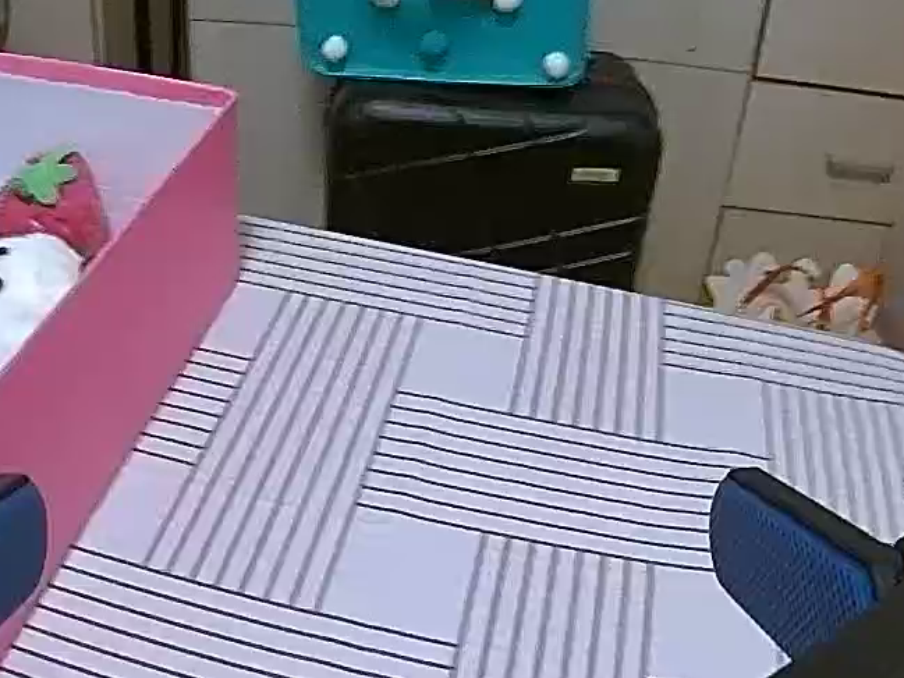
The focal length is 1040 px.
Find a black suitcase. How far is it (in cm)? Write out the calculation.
Pixel: (532, 178)
Edges: (328, 116), (655, 178)
Size in pixels = sqrt((655 - 328)**2 + (178 - 116)**2) = 333 px
Real size ~ 33.8 cm
Distance from the camera = focal length * real size / size in pixels = 1040 * 33.8 / 333 = 105.6 cm
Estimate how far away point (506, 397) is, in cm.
47.4
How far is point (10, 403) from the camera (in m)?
0.315
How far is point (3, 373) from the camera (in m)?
0.306
